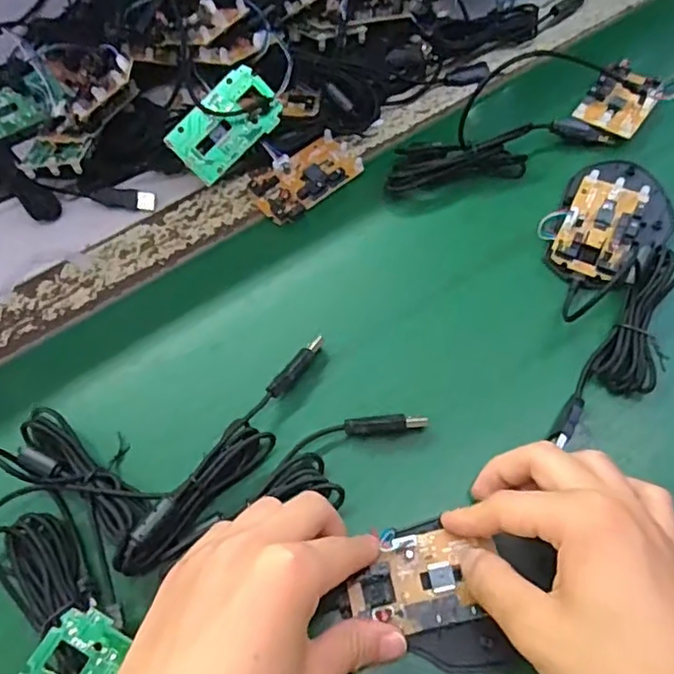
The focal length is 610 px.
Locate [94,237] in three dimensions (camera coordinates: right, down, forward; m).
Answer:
(-0.176, -0.072, 0.444)

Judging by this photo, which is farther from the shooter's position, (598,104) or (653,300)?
(598,104)

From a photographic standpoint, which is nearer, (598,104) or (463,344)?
(463,344)

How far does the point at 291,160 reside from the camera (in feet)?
1.49

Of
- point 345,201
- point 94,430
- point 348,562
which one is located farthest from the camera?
point 345,201

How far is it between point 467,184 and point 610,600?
0.30 metres

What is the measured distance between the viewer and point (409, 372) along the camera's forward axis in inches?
14.99

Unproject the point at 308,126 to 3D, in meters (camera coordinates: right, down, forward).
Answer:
(-0.022, -0.159, 0.461)

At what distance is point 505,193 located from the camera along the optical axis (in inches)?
17.17

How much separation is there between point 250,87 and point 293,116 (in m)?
0.04

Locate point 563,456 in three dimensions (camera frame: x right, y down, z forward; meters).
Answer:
(0.110, 0.058, 0.297)

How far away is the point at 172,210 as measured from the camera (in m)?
0.45

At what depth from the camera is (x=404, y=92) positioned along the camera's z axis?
48.8 cm

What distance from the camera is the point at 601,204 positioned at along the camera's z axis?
1.373ft

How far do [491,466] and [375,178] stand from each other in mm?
230

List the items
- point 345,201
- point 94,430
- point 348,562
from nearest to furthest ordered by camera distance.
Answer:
point 348,562 → point 94,430 → point 345,201

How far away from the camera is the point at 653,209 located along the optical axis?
1.372 feet

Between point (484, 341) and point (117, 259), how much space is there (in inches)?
10.10

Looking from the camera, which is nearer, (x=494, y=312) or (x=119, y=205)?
(x=494, y=312)

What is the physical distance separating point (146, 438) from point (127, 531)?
0.07m

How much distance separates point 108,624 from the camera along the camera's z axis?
0.29 metres

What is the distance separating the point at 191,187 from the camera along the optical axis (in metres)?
0.46

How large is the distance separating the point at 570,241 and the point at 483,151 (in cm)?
8.9
